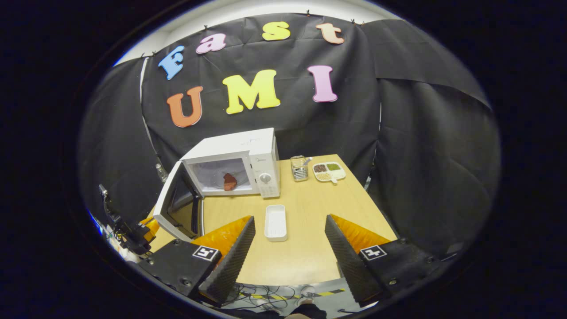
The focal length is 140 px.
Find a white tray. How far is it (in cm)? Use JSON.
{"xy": [337, 174], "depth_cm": 70.3}
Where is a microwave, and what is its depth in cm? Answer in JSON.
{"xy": [239, 154], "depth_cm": 50.3}
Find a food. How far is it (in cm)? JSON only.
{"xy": [229, 178], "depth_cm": 66.8}
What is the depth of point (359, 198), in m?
0.535
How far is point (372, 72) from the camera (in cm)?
69.4
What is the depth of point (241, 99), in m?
0.838
